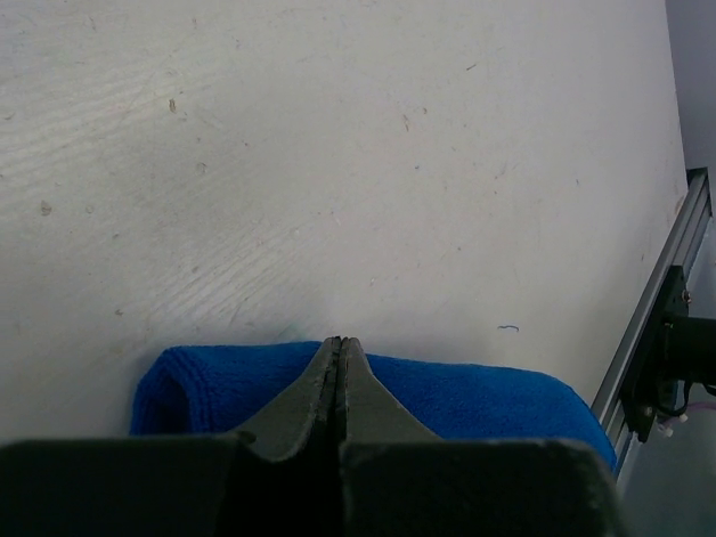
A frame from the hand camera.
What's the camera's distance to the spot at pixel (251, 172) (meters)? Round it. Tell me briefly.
Approximately 0.15 meters.
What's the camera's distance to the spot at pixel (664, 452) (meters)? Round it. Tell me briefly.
Approximately 0.47 meters.
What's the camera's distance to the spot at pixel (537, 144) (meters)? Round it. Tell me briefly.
Approximately 0.28 meters.
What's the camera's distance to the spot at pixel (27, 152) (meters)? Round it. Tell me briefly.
Approximately 0.11 meters.
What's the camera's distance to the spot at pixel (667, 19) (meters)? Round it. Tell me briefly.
Approximately 0.51 meters.
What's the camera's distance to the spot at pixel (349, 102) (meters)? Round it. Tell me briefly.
Approximately 0.17 meters.
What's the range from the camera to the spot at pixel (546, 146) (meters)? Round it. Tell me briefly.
Depth: 0.28 meters.
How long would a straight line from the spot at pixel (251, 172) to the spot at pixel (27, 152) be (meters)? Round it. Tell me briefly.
approx 0.06 meters
